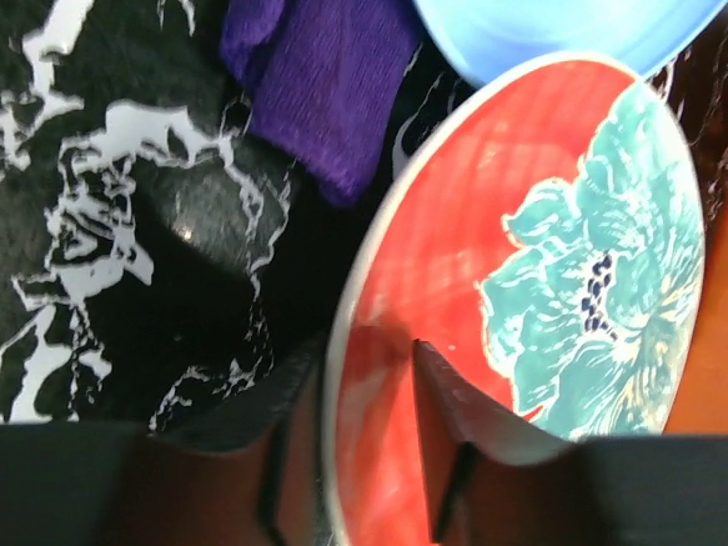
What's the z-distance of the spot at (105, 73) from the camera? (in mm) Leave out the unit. 110
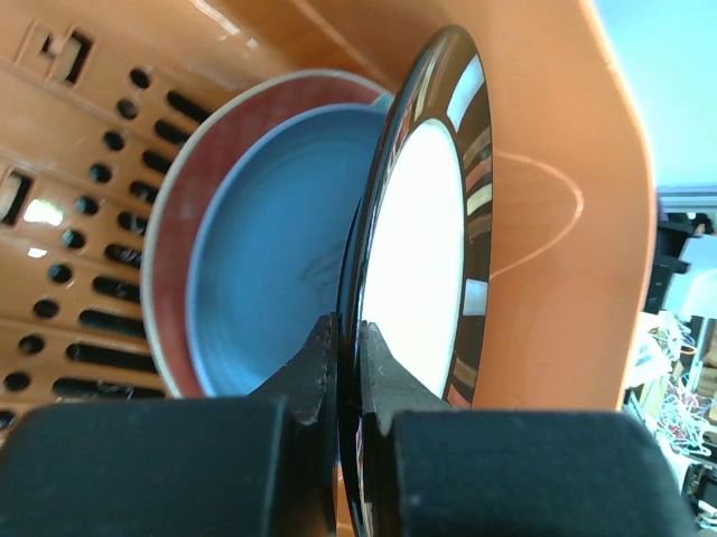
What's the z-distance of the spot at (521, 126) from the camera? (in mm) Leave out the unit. 252
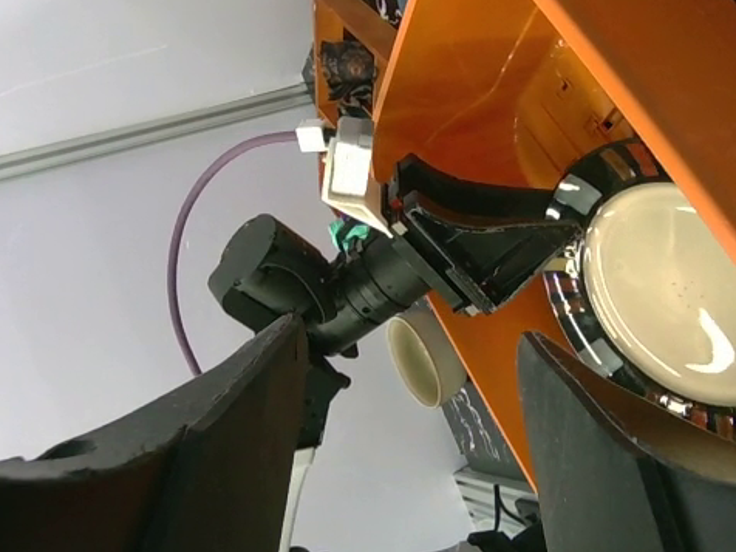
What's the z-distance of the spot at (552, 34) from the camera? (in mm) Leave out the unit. 447
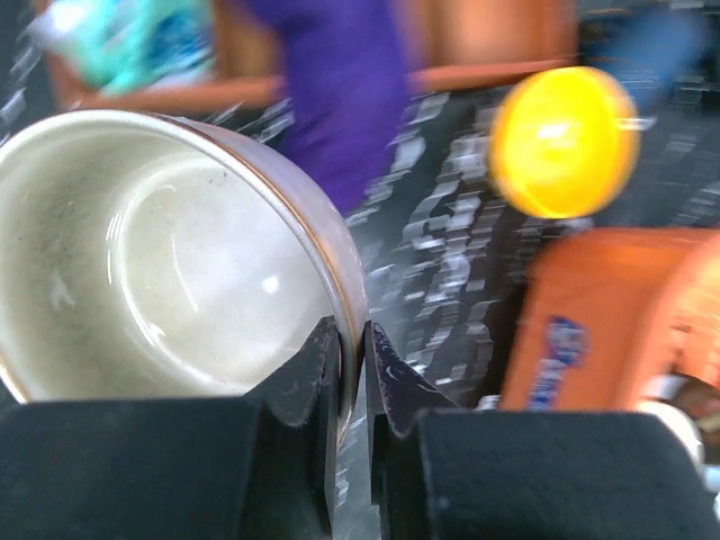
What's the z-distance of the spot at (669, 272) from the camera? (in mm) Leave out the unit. 259
